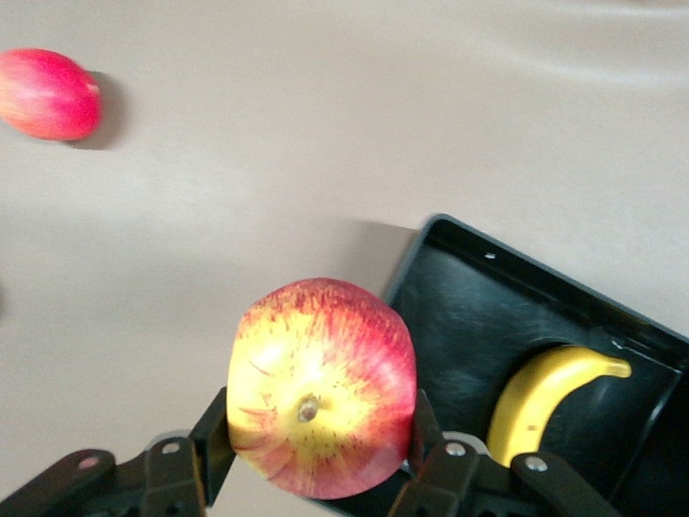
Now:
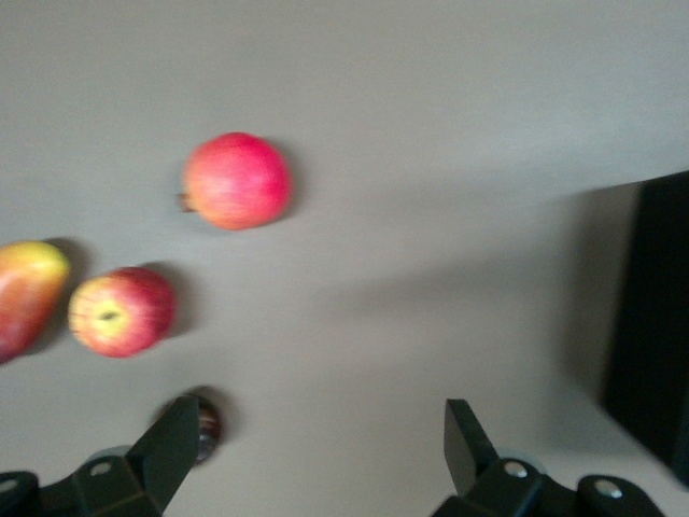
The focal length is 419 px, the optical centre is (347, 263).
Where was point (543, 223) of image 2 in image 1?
[318, 235]
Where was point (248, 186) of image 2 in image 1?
[35, 96]
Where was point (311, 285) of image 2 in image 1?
[100, 215]
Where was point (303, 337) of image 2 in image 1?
[77, 257]
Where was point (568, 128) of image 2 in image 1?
[367, 161]
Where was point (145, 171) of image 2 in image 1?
out of view
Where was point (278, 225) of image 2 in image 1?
[89, 152]
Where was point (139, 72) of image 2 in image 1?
out of view
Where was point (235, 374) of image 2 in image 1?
[8, 267]
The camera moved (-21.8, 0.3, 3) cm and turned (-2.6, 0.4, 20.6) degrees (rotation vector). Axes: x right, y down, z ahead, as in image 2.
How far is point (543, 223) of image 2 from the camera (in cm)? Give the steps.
In image 1: (318, 235)
Lens distortion: small
Corrected for the turn = (318, 235) rotated by (2.6, -0.4, -20.6) degrees = (304, 229)
Shift in x = 304 - 543 = -239 px
Pixels from centre = 304 - 347 = -43 px
Depth = (focal length * move right - pixels from centre * move ahead) / shift = (419 * (-21.8) - (-43) * 3) / (-239) = (-9134.2 - (-129)) / (-239) = -9005.2 / (-239) = 37.7 cm
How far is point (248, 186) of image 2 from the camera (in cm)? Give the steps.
In image 1: (35, 96)
Lens distortion: small
Corrected for the turn = (35, 96) rotated by (2.6, -0.4, -20.6) degrees = (-17, 197)
Shift in x = -17 - 248 = -265 px
Pixels from centre = -17 - 347 = -364 px
Depth = (focal length * move right - pixels from centre * move ahead) / shift = (419 * (-21.8) - (-364) * 3) / (-265) = (-9134.2 - (-1092)) / (-265) = -8042.2 / (-265) = 30.3 cm
